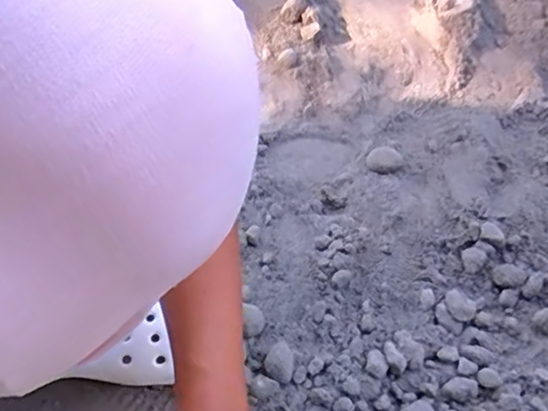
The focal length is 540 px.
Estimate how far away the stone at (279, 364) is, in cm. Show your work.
Edges: (281, 340), (281, 384)
Actual span ≈ 3.8 cm
Span in pixels = 384 - 340 = 44 px
Depth = focal length * actual span / span in pixels = 540 * 3.8 / 44 = 46.6 cm
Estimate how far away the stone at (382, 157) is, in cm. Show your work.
Edges: (365, 159), (403, 159)
Actual span ≈ 4.4 cm
Span in pixels = 403 - 365 = 38 px
Depth = focal length * actual span / span in pixels = 540 * 4.4 / 38 = 62.5 cm
